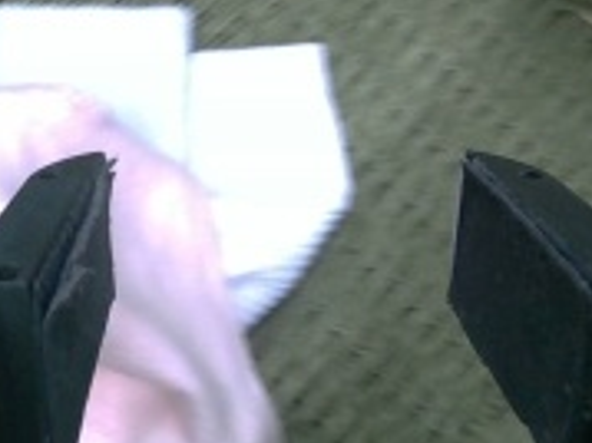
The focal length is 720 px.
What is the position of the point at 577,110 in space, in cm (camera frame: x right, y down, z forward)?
(10.5, -4.2, 28.0)

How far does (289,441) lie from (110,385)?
78 millimetres

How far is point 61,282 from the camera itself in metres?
0.078

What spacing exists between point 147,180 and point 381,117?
0.105 meters

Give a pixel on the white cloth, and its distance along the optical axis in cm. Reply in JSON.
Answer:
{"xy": [243, 140], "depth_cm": 23.9}

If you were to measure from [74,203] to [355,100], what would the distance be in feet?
0.610

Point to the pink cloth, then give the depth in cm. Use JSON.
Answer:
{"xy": [176, 325], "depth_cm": 18.1}

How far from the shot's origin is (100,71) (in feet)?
0.750

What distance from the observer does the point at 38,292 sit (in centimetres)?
7.1

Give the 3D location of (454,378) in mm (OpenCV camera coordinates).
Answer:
(50, 50, 244)

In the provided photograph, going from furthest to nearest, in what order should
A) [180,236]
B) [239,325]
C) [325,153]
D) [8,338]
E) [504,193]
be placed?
[325,153], [239,325], [180,236], [504,193], [8,338]

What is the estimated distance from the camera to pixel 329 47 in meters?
0.265

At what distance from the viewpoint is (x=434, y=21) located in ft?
0.911

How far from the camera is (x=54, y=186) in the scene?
0.296 feet

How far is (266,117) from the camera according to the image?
0.798 feet

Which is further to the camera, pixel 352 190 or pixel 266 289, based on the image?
pixel 352 190

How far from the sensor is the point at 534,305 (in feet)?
0.283

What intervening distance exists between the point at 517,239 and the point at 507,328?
12 mm

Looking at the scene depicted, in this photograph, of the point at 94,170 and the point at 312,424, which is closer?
the point at 94,170
